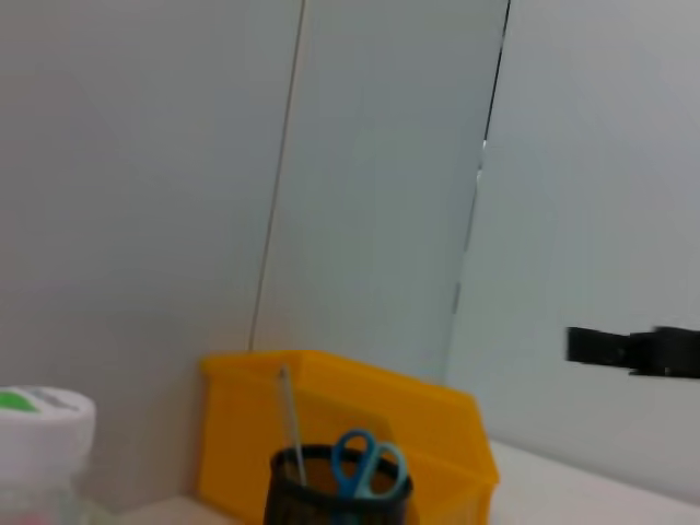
The distance from the camera to the spot at pixel (288,350) is 634 mm.
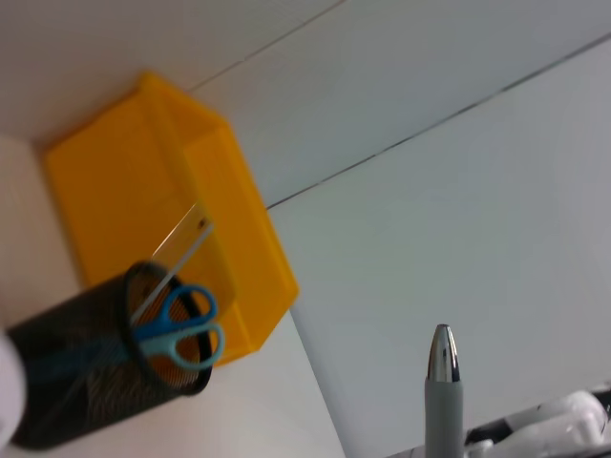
The distance from the camera to the spot at pixel (446,249) is 817 mm.
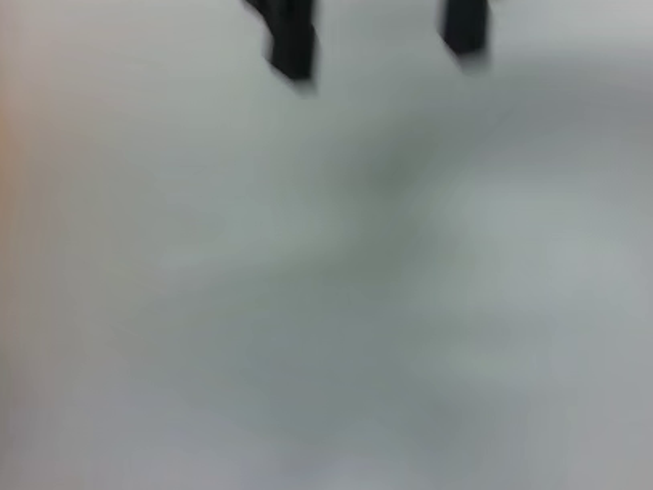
The distance from the camera to the spot at pixel (562,230) is 382 mm.
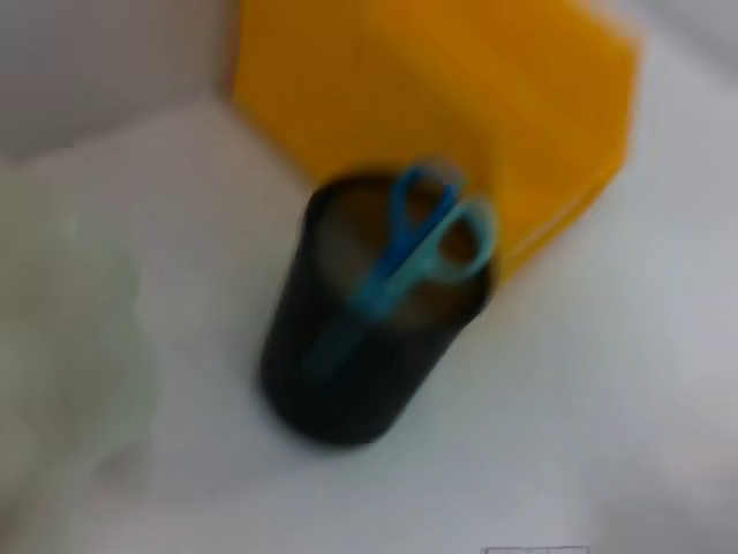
The distance from the camera to the spot at pixel (544,252) is 462 mm.
